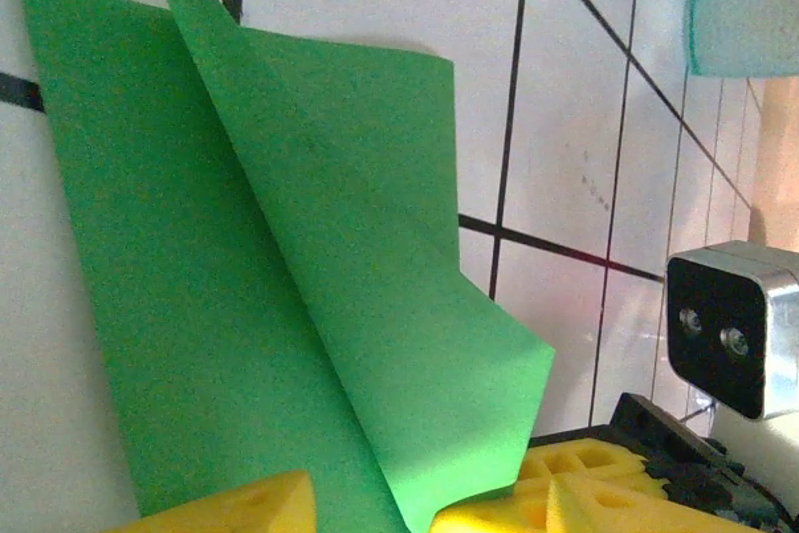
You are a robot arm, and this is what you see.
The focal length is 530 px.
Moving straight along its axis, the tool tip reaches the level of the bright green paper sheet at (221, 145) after 3 centimetres.
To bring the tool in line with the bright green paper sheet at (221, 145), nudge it left.
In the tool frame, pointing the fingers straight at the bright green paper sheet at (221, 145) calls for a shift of 4 centimetres to the left and 6 centimetres up.
